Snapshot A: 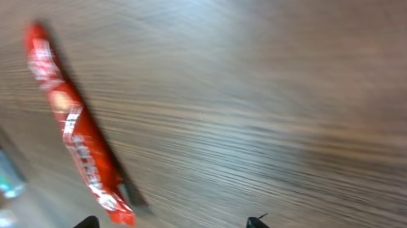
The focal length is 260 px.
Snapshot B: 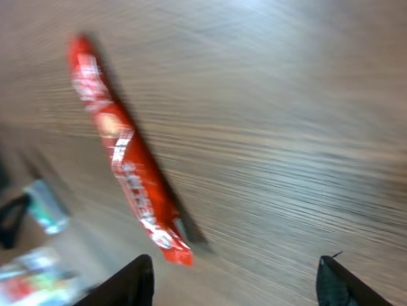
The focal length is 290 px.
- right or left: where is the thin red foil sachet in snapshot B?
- Left
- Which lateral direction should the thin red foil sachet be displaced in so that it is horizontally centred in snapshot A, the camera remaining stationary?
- Right
